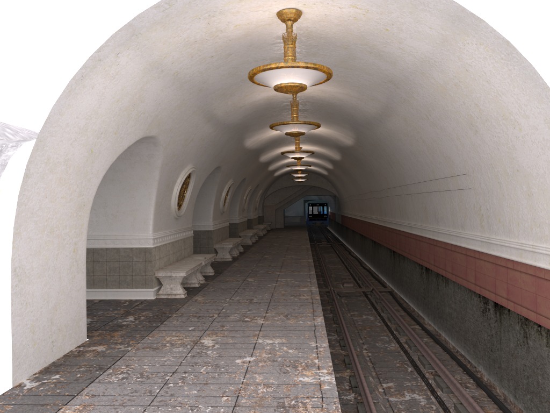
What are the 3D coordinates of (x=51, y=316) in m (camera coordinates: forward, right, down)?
(5.38, -2.53, 1.24)

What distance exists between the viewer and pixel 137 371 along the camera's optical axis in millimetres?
5029

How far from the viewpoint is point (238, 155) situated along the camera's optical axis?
47.9ft

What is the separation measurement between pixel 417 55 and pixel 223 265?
922 cm

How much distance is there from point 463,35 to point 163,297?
22.3 feet

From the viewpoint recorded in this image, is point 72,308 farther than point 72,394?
Yes

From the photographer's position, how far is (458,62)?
537cm

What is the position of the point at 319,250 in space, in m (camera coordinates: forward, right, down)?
(27.37, 2.58, 2.55)

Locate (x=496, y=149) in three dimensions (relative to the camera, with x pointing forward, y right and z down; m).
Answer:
(6.07, 2.82, -0.72)

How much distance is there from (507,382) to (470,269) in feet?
6.01

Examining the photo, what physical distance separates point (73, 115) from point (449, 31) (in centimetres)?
403

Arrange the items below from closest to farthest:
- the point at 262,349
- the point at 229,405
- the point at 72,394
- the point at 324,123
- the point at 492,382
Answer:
the point at 229,405
the point at 72,394
the point at 262,349
the point at 492,382
the point at 324,123

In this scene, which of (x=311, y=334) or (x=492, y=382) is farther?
(x=492, y=382)

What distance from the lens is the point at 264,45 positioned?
668cm

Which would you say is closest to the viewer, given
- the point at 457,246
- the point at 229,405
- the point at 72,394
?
the point at 229,405

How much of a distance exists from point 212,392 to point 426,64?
4.58 m

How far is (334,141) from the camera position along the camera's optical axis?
15.6 meters

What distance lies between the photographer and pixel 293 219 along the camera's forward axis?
5678 centimetres

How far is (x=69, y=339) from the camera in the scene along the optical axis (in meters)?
5.77

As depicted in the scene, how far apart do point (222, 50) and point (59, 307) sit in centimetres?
384

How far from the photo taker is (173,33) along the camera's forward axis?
17.3 feet

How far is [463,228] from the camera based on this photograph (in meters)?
8.11

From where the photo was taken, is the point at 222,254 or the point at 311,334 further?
the point at 222,254
